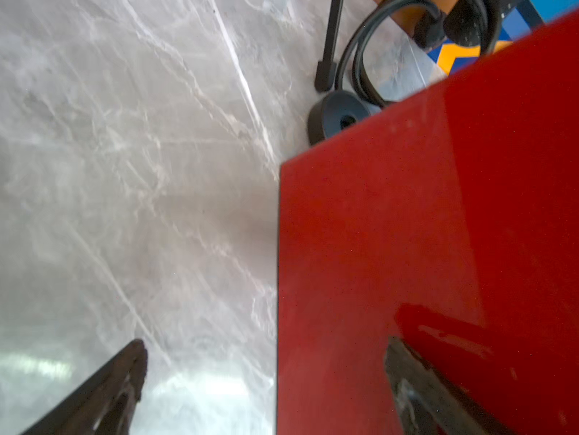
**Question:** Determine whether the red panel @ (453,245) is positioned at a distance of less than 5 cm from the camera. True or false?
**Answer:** False.

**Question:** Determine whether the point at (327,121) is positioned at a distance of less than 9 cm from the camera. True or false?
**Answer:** False.

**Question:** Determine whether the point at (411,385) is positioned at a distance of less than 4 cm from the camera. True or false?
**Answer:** False.

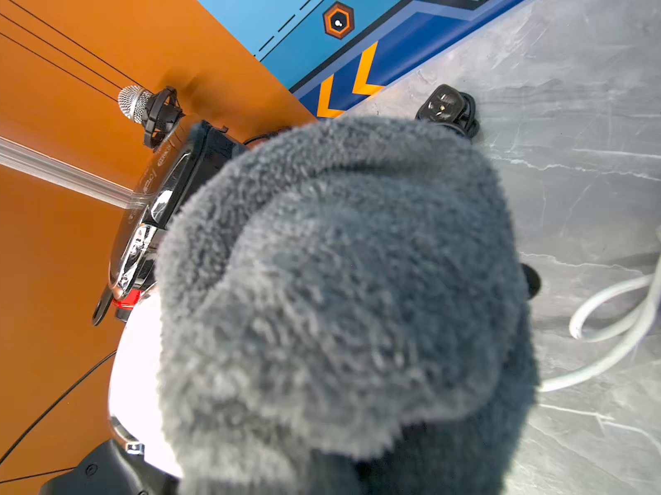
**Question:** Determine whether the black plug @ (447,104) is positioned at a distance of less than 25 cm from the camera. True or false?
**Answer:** False.

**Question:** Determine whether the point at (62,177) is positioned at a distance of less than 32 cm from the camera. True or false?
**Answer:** False.

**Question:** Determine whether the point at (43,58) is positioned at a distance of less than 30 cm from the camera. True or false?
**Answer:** False.

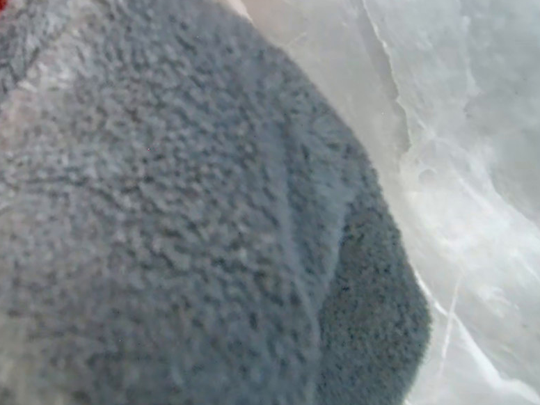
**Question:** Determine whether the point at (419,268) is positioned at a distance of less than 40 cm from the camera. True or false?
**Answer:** True.

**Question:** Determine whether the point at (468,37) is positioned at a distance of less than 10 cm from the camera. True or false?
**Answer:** False.

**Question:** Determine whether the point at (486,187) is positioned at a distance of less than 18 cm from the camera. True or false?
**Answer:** False.

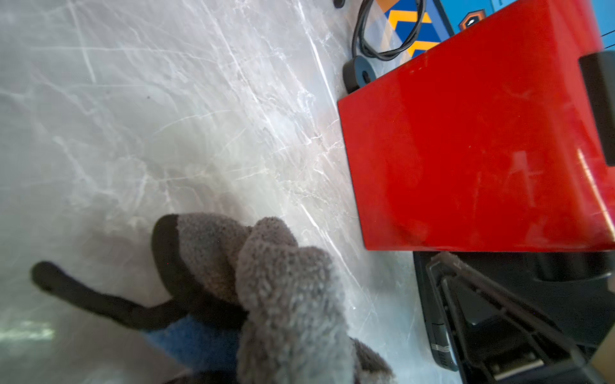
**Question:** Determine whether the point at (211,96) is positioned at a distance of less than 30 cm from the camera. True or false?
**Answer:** True.

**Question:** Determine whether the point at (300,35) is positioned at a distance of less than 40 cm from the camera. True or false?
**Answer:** True.

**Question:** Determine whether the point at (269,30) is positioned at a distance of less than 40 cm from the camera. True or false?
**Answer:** True.

